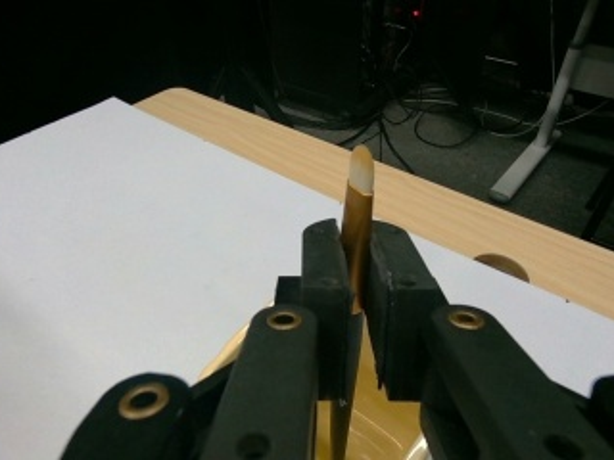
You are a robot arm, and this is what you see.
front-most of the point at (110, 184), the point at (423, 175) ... the point at (110, 184)
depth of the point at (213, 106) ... 60.5 centimetres
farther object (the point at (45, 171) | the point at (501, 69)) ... the point at (501, 69)
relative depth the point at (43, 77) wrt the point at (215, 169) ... 71.9 centimetres
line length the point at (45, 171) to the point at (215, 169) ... 19.4 centimetres
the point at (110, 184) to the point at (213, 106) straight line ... 22.2 centimetres
